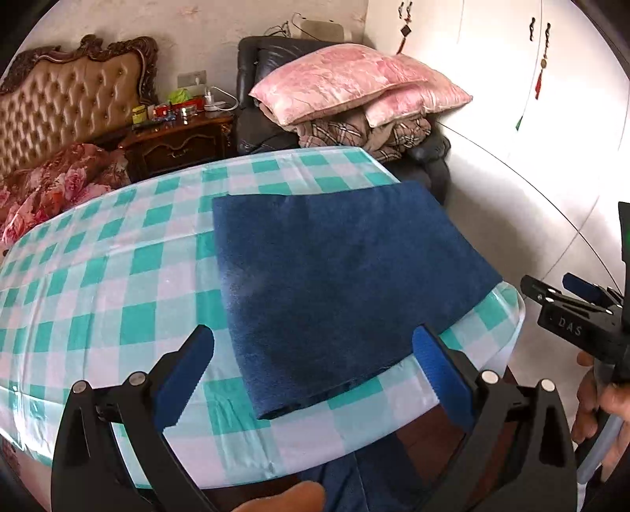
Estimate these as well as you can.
> Which of the spot at (315, 180) and the pants at (339, 284) is at the greater distance from the camera?
the spot at (315, 180)
> What is the distance between the camera and the spot at (291, 164)? Roughly is fine.
approx. 20 inches
> From the camera, how far is the spot at (364, 262)? Roughly is fine.
approx. 11 inches
